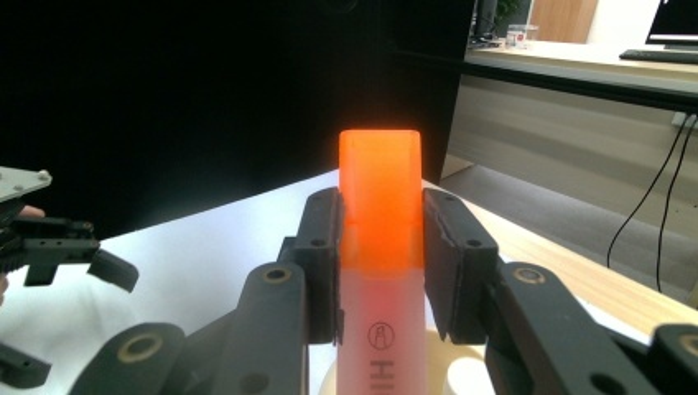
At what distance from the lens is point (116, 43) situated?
0.751 metres

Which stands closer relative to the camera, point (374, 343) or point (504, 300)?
point (504, 300)

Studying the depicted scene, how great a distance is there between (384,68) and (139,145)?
0.808m

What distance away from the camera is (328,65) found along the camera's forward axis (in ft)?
3.584

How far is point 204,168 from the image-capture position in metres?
0.958

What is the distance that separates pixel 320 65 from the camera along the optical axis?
1.074 m

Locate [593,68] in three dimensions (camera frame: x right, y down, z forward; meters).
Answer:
(0.779, -0.409, 1.128)

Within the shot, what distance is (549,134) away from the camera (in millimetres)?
1345

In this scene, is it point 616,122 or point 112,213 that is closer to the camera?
point 112,213

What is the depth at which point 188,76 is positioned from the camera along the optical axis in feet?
2.827

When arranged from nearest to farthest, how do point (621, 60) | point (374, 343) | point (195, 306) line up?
point (374, 343) < point (195, 306) < point (621, 60)

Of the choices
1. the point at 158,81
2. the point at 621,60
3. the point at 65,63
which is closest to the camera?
the point at 65,63

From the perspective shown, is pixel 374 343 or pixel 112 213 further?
pixel 112 213

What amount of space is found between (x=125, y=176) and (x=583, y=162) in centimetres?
144.5

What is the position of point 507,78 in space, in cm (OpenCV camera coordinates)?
(45.7, -33.9, 101.9)

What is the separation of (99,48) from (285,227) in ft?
2.036

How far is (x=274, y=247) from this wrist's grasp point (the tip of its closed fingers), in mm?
326

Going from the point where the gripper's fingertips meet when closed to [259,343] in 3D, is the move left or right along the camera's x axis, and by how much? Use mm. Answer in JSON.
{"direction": "left", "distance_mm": 22}

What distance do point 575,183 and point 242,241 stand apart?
1.329 metres

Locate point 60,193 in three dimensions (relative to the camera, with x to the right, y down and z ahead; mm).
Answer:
(-624, -7, 768)

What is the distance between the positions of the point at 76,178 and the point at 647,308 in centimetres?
100.2

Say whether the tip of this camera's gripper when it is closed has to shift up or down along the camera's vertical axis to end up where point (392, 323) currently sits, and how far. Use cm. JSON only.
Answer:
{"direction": "down", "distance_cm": 2.3}

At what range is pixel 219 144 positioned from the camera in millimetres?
962

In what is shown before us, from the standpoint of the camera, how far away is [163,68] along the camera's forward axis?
82.1 centimetres

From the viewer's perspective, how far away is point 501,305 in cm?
6.4

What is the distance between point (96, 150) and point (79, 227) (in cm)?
59.5

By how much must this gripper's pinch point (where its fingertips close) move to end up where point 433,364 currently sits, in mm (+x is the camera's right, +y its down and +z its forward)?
(39, 87, 86)
